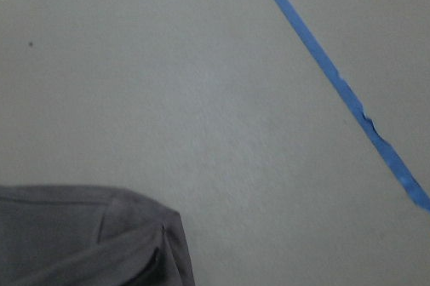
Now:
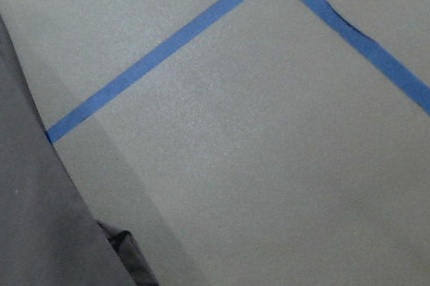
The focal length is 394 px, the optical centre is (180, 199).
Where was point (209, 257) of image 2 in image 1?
out of view
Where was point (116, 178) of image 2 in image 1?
out of view
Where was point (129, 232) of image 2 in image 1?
out of view
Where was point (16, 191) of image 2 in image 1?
out of view
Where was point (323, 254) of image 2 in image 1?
out of view
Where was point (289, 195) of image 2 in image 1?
out of view
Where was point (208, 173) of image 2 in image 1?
out of view
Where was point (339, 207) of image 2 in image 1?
out of view
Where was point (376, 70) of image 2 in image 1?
out of view
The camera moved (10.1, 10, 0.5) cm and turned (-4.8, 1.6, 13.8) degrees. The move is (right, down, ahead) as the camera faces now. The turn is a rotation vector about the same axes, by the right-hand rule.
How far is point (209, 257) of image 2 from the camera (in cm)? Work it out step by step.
Match in image 1: out of view, so can't triangulate
Depth by eye ≈ 18.9 cm
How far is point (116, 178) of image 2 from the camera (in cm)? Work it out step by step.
Match in image 1: out of view, so can't triangulate
Depth by eye ≈ 21.1 cm
